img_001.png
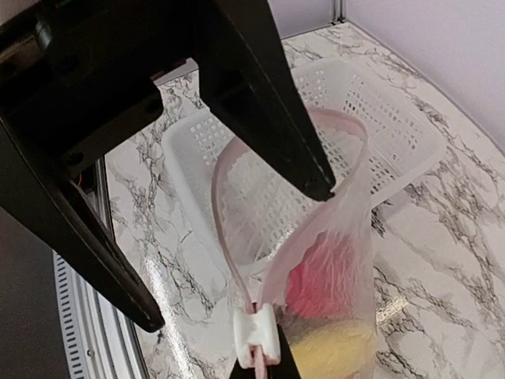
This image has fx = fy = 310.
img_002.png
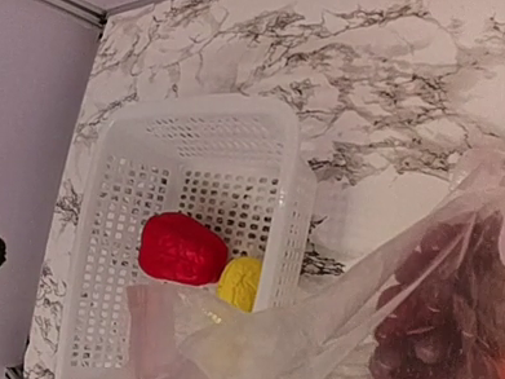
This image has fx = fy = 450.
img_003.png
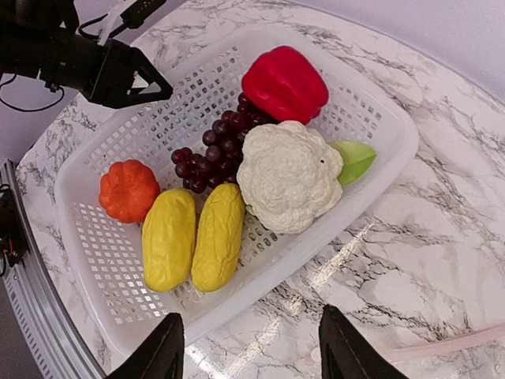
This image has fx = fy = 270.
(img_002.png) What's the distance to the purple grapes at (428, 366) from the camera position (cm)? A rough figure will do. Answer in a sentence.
It's about 28 cm away.
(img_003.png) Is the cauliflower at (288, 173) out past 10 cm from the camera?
yes
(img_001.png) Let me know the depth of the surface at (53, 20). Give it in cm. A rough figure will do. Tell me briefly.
6 cm.
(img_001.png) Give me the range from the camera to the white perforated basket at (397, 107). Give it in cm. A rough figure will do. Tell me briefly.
About 41 cm from the camera.
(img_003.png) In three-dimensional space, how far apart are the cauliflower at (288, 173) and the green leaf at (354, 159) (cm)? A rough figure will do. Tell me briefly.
~8 cm
